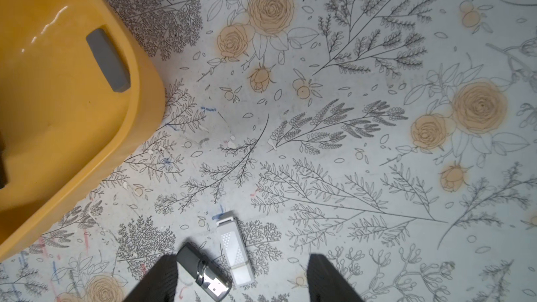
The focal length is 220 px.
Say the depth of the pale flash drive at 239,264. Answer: about 7.4 inches
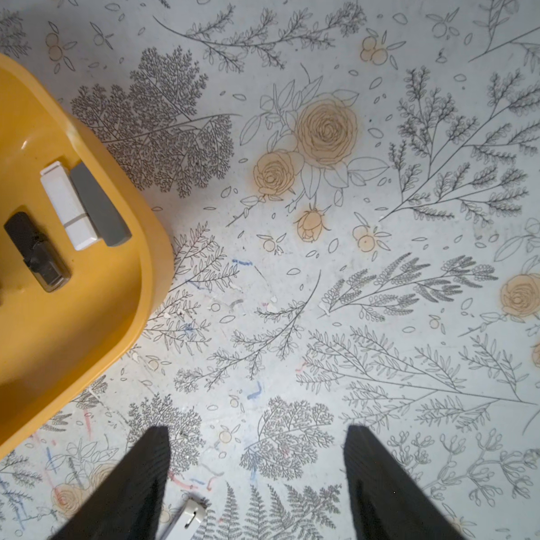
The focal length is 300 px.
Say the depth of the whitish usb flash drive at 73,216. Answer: about 8.0 inches
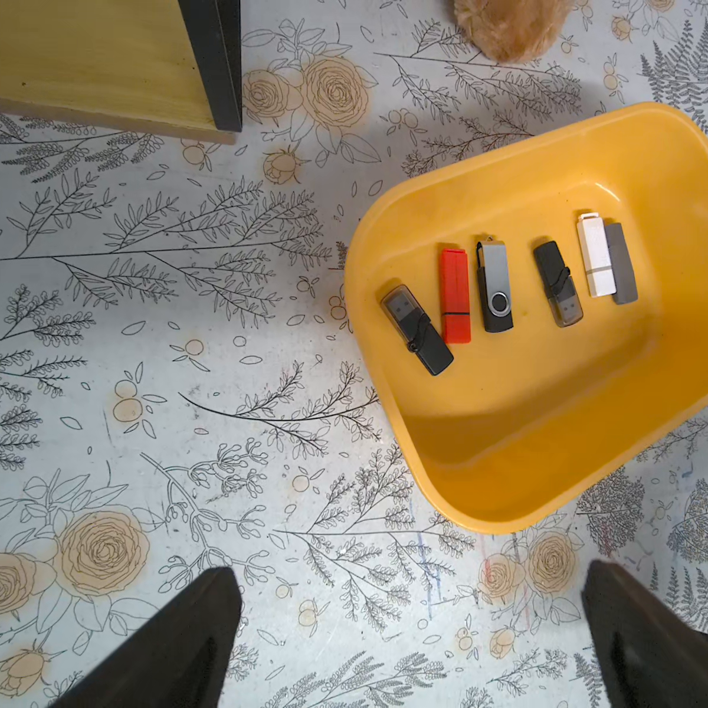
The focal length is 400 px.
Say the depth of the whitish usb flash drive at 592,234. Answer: about 11.0 inches
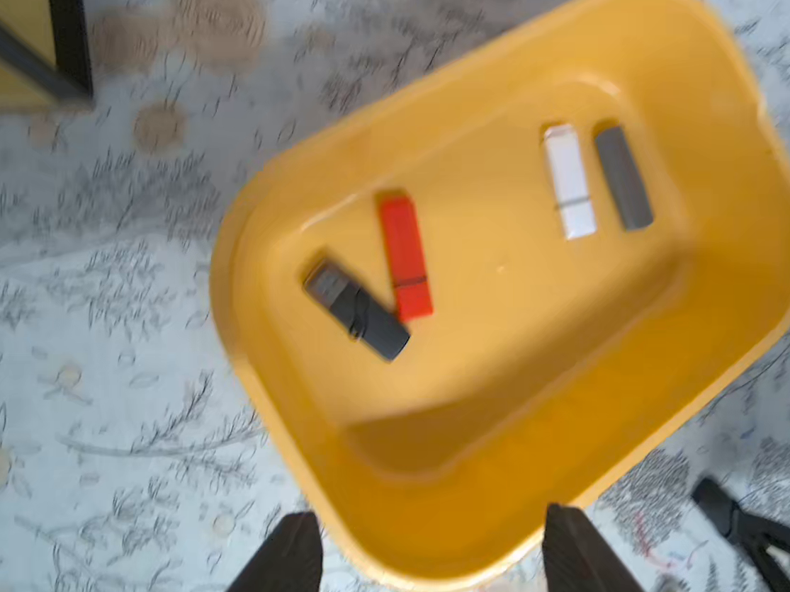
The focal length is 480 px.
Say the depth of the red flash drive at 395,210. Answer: about 8.9 inches
